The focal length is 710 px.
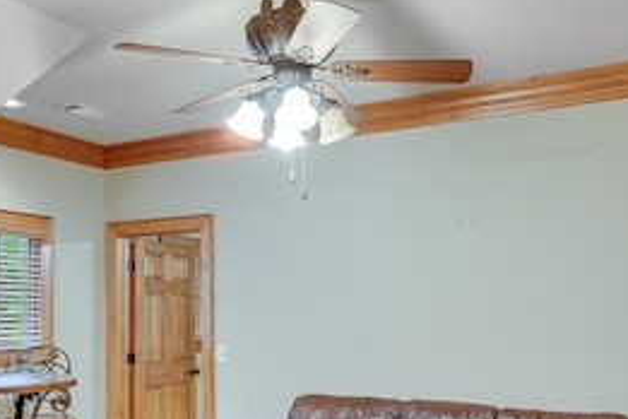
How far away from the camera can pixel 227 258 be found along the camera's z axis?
5047 mm

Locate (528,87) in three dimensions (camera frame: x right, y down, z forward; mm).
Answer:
(1181, -647, 4039)

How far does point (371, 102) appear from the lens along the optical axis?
447cm

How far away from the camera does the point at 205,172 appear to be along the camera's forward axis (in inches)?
206

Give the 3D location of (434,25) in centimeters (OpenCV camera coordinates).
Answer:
(54, -80, 332)

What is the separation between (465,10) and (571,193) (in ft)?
4.30

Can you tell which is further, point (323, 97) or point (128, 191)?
point (128, 191)

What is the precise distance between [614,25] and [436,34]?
0.79m

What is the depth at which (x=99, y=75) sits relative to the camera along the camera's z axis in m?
3.97

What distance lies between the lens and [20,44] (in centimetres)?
316

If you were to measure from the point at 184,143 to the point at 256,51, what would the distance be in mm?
2523

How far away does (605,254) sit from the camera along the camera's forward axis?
12.4ft

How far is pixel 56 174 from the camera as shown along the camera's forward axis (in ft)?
17.2

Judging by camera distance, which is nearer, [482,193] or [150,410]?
[482,193]

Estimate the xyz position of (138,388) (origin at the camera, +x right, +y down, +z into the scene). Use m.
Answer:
(-1.38, 1.41, 5.41)

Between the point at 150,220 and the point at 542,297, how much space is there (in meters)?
2.94

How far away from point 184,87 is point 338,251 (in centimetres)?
138

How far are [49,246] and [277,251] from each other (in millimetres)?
1682

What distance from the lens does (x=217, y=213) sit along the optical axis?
5126 mm

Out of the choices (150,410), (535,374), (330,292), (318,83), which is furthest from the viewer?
(150,410)

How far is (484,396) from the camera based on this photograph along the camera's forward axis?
3.99 meters

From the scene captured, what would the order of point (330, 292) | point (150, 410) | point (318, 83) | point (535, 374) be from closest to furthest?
point (318, 83), point (535, 374), point (330, 292), point (150, 410)

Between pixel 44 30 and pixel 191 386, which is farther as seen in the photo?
pixel 191 386
